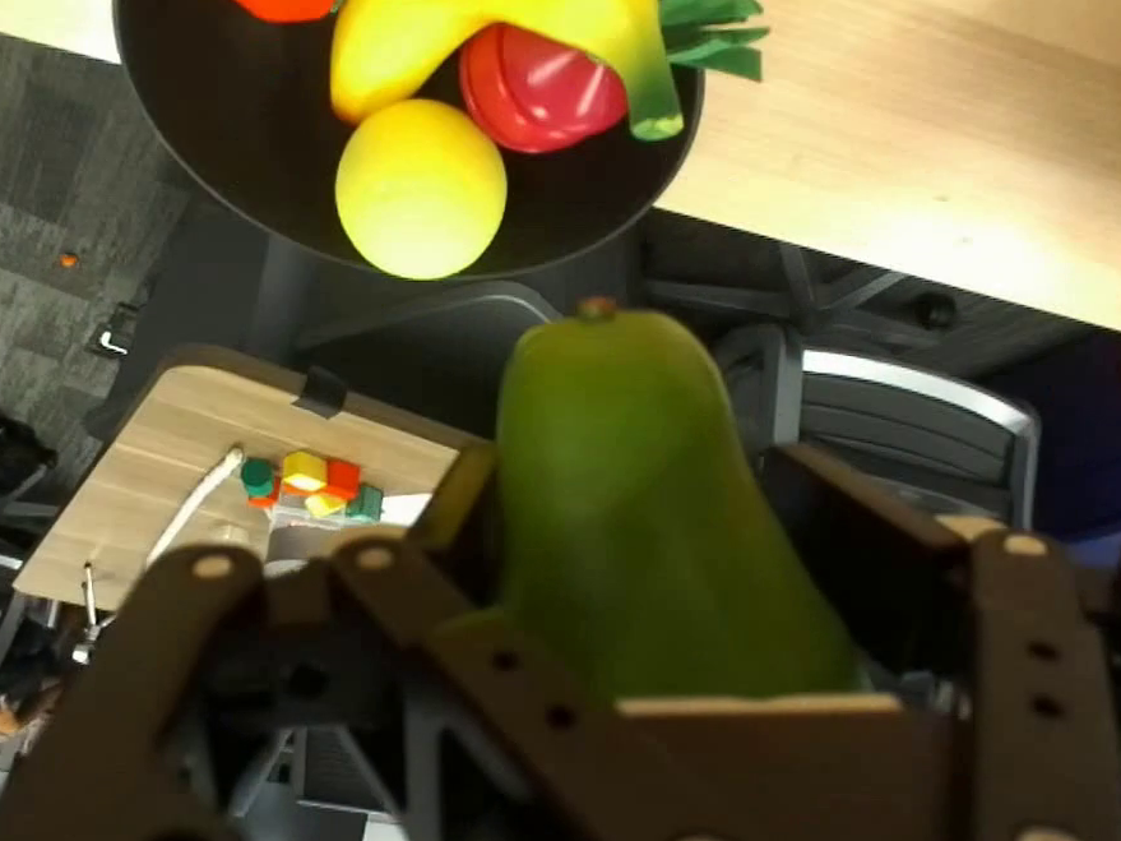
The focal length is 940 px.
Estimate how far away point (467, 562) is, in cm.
13.2
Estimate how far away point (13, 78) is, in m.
1.338
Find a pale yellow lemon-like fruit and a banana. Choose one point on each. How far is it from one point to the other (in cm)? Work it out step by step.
Pale yellow lemon-like fruit: pixel (424, 171), depth ≈ 30.3 cm
Banana: pixel (407, 50), depth ≈ 28.1 cm
Offset in the image plane ≈ 3.0 cm
Depth offset = 30.3 − 28.1 = 2.2 cm
Distance = √(offset in the image plane² + depth offset²) = √(3.0² + 2.2²) = 3.7 cm
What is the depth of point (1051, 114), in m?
0.318
